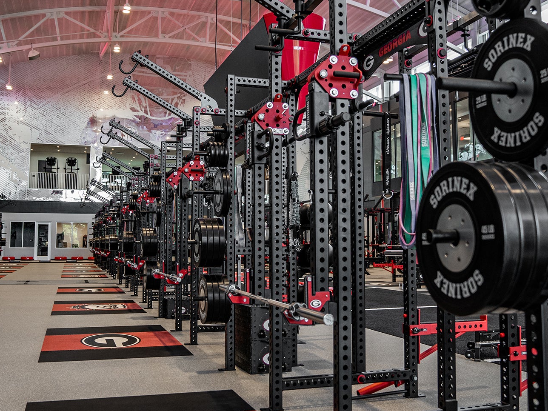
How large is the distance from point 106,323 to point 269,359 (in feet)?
12.9

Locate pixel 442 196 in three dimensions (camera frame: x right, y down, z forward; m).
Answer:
(0.51, -0.03, 1.65)

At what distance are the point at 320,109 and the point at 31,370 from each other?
119 inches

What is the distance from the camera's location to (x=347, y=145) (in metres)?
2.62

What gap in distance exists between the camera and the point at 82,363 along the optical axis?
439 cm

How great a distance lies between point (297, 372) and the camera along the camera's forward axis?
4.28 m

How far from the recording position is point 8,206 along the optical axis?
22.7 metres

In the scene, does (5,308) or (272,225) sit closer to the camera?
(272,225)

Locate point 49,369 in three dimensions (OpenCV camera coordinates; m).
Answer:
(-1.71, 1.25, 4.18)

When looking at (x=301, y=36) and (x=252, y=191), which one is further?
(x=252, y=191)

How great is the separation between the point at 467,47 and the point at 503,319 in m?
2.39

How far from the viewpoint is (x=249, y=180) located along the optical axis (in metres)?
4.28

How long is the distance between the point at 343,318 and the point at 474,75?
122cm

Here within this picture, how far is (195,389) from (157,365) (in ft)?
2.61

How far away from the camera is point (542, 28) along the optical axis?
1.54m

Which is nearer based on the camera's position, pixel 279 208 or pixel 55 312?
pixel 279 208

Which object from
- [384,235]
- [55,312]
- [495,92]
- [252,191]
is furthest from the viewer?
[384,235]

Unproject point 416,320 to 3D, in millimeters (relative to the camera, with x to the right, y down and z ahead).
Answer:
(903, 726, 3460)

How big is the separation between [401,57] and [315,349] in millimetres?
2797

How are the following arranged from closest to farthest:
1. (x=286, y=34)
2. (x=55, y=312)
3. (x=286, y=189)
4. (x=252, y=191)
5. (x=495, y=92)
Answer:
(x=495, y=92), (x=286, y=34), (x=252, y=191), (x=286, y=189), (x=55, y=312)

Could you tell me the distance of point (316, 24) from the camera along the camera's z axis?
24.1 feet

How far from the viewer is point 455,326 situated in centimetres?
291

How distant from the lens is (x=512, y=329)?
2.75m
